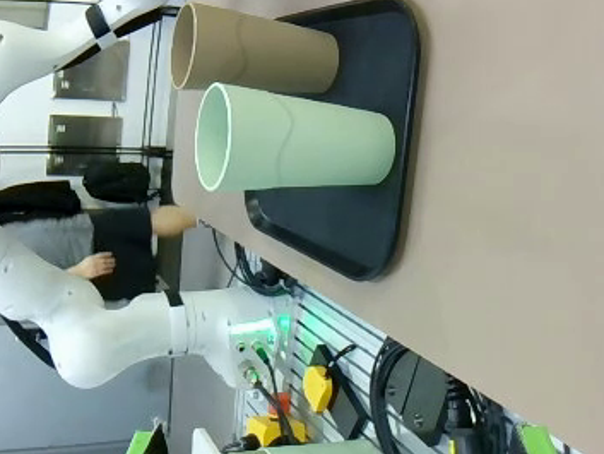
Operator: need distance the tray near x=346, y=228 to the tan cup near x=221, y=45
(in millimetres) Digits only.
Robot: 215
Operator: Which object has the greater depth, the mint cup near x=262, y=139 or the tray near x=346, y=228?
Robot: tray
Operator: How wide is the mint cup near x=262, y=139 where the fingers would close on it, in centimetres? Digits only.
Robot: 7.1
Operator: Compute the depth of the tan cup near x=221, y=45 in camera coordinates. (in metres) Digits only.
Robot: 0.541
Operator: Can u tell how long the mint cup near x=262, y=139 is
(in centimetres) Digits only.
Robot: 17.3
